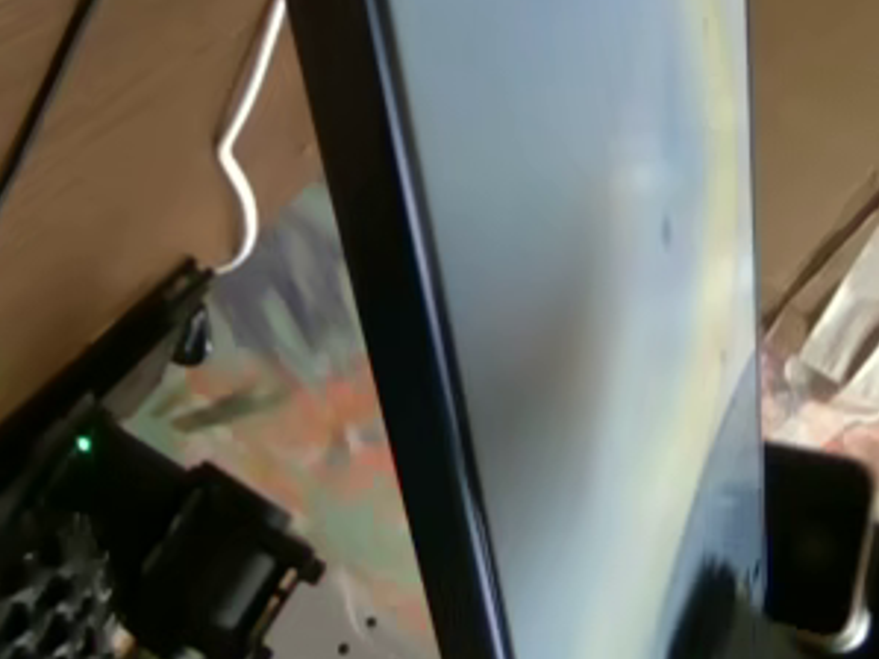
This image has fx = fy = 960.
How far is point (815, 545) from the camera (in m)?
0.225
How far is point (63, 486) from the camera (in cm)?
48.6
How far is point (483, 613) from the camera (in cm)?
8.1
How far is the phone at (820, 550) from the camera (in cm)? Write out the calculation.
Real span ≈ 4.3 cm
Edges: (820, 454), (820, 642)
Span in pixels = 642 - 454 = 188 px
Depth = focal length × real span / span in pixels = 960 × 4.3 / 188 = 22.0 cm
